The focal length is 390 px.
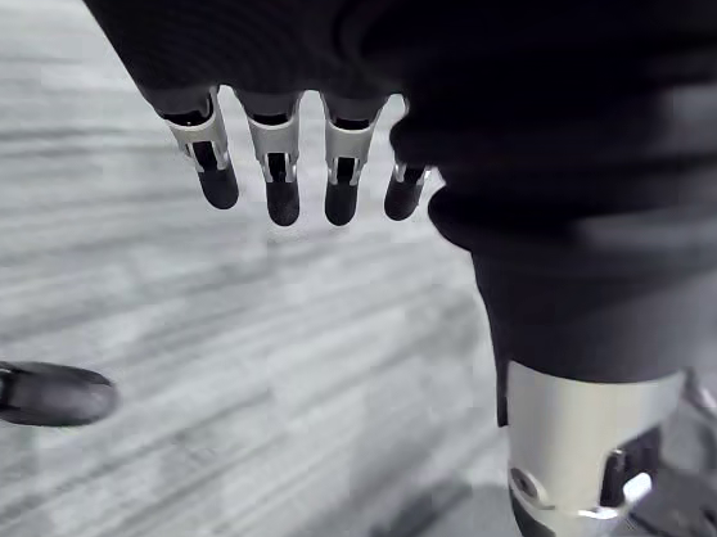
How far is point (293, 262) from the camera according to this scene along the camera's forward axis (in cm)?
64.9

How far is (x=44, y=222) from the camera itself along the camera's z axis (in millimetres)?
482

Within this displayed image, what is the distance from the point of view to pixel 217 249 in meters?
0.589

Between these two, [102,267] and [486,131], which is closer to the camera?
[486,131]

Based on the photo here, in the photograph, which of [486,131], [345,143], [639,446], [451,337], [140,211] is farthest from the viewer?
[451,337]

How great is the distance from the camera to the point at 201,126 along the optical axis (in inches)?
4.79

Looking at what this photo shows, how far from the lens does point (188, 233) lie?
0.571m

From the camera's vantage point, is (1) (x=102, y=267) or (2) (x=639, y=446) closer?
(2) (x=639, y=446)

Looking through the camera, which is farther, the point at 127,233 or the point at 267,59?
the point at 127,233

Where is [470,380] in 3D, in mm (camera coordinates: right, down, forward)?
(233, 234, 804)

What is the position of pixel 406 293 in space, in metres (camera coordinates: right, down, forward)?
(0.095, 0.050, 0.769)

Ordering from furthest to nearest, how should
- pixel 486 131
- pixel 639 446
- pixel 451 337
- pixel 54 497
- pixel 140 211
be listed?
pixel 451 337 → pixel 140 211 → pixel 54 497 → pixel 639 446 → pixel 486 131

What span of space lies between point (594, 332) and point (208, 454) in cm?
55.0

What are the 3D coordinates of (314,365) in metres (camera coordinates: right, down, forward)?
(-0.072, 0.156, 0.618)

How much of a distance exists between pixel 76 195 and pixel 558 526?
0.605m

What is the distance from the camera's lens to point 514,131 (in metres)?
0.058

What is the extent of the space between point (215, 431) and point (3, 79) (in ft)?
1.727

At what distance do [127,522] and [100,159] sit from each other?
0.458m

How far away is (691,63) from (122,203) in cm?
61.2

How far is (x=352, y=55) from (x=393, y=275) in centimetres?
70.1

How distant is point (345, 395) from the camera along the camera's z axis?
24.85 inches

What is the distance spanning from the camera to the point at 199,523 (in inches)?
18.99

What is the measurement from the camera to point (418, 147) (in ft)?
0.241
